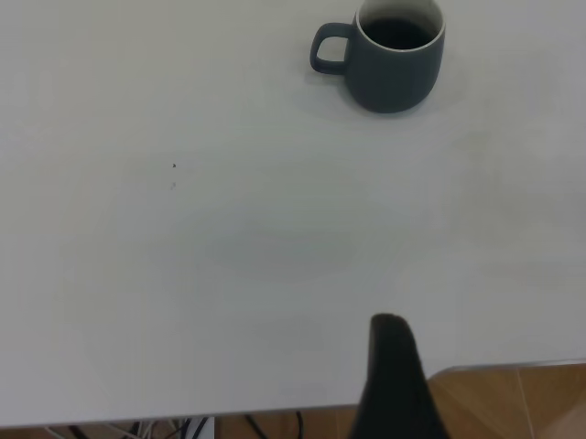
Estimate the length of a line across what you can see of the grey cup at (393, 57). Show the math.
Actual size: about 13.5 cm
Edges: (309, 57), (441, 57)
Size in the image = 441 - 309 = 132 px
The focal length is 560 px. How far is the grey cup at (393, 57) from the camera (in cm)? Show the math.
Distance from the camera = focal length * actual size / size in the image = 560 * 13.5 / 132 = 57.3 cm
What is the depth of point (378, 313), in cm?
48.9
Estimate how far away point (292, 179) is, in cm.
55.3
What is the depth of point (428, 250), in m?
0.52
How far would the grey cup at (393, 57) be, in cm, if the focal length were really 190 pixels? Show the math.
Distance from the camera = focal length * actual size / size in the image = 190 * 13.5 / 132 = 19.4 cm
